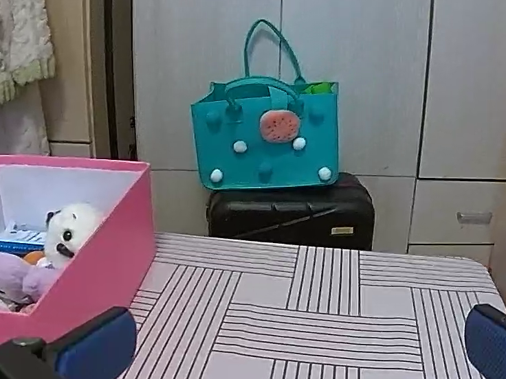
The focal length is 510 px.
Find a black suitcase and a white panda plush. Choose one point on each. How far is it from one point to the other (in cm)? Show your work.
Black suitcase: pixel (293, 213), depth ≈ 106.1 cm
White panda plush: pixel (69, 226), depth ≈ 42.2 cm
Gap in the image plane ≈ 19.3 cm
Depth gap = 106.1 - 42.2 = 63.9 cm
Distance = √(gap in the image plane² + depth gap²) = √(19.3² + 63.9²) = 66.8 cm
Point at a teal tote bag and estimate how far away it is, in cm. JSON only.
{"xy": [269, 134], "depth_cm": 102.2}
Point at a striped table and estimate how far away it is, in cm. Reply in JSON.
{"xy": [306, 340], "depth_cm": 44.7}
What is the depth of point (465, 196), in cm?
130.9
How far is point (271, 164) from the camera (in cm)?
107.7
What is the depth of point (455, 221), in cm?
133.9
